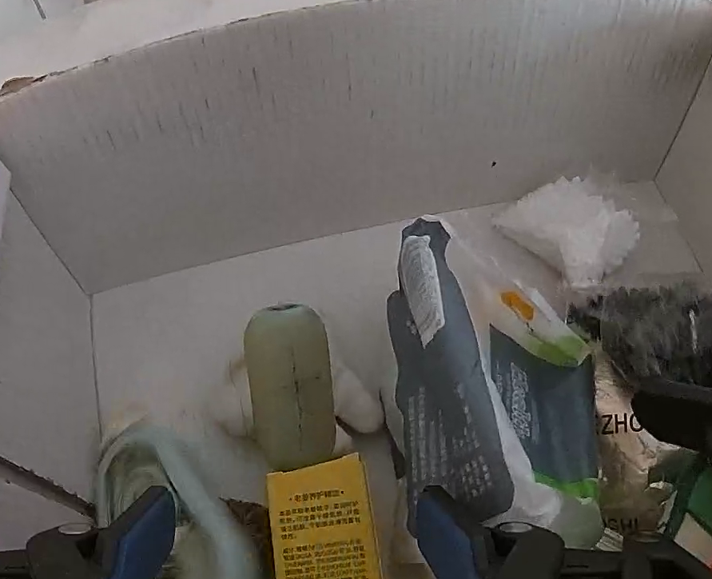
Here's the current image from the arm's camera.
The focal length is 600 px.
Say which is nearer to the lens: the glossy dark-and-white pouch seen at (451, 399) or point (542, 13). The glossy dark-and-white pouch seen at (451, 399)
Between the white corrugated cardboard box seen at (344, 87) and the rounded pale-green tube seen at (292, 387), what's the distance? 10.0 cm
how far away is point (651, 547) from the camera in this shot 8.9 cm
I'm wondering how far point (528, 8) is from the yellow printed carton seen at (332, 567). 18.6 cm
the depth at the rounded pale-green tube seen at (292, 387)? 17.2 cm
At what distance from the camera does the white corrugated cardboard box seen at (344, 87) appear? 19.3 cm
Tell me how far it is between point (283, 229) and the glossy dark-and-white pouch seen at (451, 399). 12.3 cm
